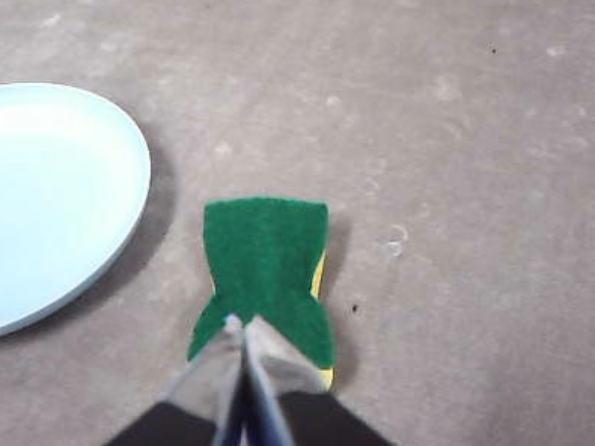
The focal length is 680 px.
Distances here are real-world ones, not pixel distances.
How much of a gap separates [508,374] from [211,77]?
28.4 centimetres

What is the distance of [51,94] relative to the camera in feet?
1.465

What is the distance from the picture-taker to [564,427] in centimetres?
31.6

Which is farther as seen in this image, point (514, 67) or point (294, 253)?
point (514, 67)

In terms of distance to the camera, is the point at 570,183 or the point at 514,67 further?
the point at 514,67

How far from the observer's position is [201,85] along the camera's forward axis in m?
0.481

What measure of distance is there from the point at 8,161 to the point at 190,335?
181 millimetres

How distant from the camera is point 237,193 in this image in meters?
0.413

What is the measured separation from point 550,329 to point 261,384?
27.7cm

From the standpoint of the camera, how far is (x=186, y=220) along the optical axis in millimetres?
401

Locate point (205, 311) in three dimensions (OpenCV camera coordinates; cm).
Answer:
(-4.5, 4.3, 33.2)

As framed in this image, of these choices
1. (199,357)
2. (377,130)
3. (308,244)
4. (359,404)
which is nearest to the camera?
(199,357)

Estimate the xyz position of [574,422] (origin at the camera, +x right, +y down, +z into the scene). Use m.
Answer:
(0.123, 0.089, 0.317)

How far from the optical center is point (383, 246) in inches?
15.11

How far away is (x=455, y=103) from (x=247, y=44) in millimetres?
161

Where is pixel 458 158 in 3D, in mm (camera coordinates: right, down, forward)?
(98, -39, 425)

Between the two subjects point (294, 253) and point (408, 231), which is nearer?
point (294, 253)

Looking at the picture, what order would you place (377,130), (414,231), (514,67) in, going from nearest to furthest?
(414,231)
(377,130)
(514,67)

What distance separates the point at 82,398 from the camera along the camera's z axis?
0.331m

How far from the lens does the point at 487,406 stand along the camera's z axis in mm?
324

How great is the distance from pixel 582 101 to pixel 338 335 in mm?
235

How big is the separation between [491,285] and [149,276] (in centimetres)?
18.4

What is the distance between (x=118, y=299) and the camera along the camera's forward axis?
1.204 ft
